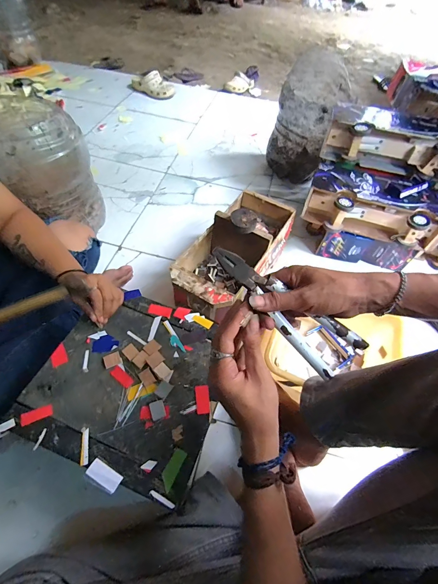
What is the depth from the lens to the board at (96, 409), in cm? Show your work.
Opposite edges: (18, 398), (190, 481)
Physical size parallel to the image plane ≈ 30.7 cm
Size in the image = √((190 − 18)² + (481 − 398)²) = 191 px
Focal length ≈ 290 px
Depth = focal length × physical size ÷ size in the image = 290 × 30.7 ÷ 191 = 46.6 cm
